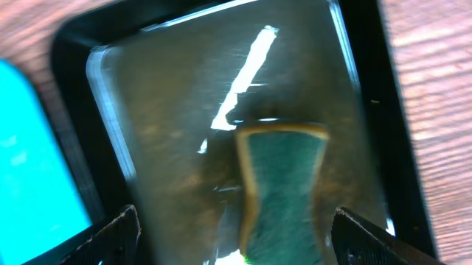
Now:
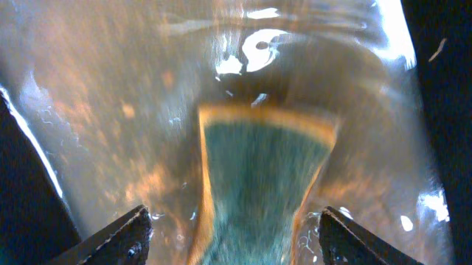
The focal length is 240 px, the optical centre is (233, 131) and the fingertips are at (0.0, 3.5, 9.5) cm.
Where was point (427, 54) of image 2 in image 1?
[368, 97]
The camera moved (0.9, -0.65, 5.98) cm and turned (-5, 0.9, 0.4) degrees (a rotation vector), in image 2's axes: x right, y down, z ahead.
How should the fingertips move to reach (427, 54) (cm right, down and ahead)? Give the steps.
Match in image 1: (368, 97)
Lens distortion: small
Without the rotation = (368, 97) rotated by (5, -0.9, -0.4) degrees = (365, 75)
Disparity in x = 365 - 427 = -62 px
Pixels from centre = 365 - 233 = 132 px
Depth = (focal length * move right - pixels from centre * move ahead) / disparity = (240 * 0.9 - 132 * 5.98) / (-62) = (216 - 789.36) / (-62) = -573.36 / (-62) = 9.2 cm
Right of the camera = (x - centre x) * depth / focal length = (427 - 233) * 9.2 / 240 = 7.4 cm
Down from the camera = (y - centre y) * depth / focal length = (54 - 131) * 9.2 / 240 = -3.0 cm
Offset = (right, down, depth) - fingertips = (7.4, -3.0, 9.2) - (0.0, 3.5, 9.5) = (7.4, -6.5, -0.3) cm
Between the fingers? no
